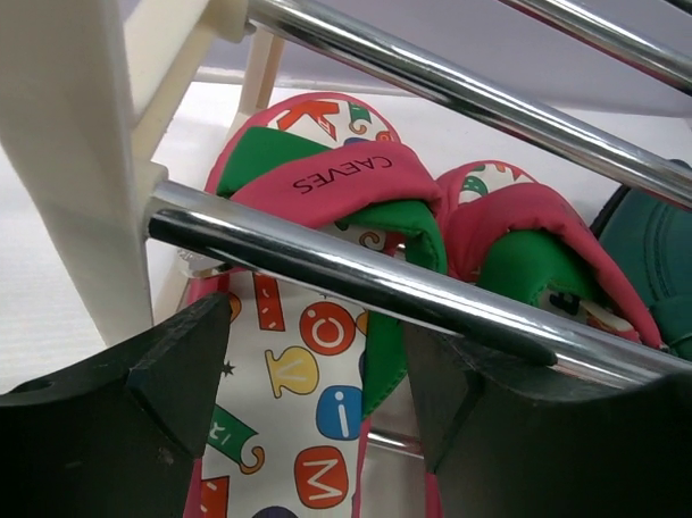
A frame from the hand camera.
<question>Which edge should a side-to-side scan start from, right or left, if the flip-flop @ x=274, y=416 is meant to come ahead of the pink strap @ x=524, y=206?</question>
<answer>Left.</answer>
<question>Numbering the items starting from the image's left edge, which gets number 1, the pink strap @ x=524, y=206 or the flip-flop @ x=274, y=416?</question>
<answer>The flip-flop.</answer>
